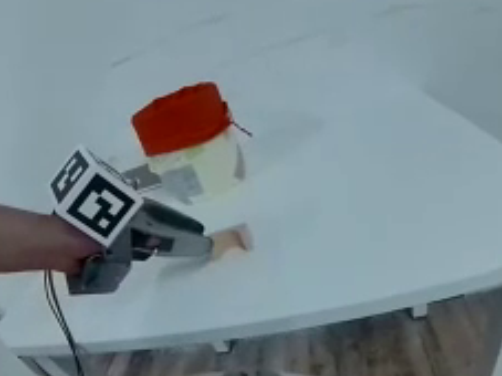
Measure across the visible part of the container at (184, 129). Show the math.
True size ≈ 16.7 cm
Opposite edges: (150, 162), (234, 128)
Size in pixels = √((234 - 150)² + (162 - 128)²) = 91 px
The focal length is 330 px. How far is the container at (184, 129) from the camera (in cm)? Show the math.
Depth = focal length · true size / size in pixels = 330 · 16.7 / 91 = 60.6 cm
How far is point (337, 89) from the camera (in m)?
0.764
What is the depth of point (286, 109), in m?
0.801
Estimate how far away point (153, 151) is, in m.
0.594
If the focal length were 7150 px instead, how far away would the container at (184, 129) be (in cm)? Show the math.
Depth = focal length · true size / size in pixels = 7150 · 16.7 / 91 = 1312.1 cm
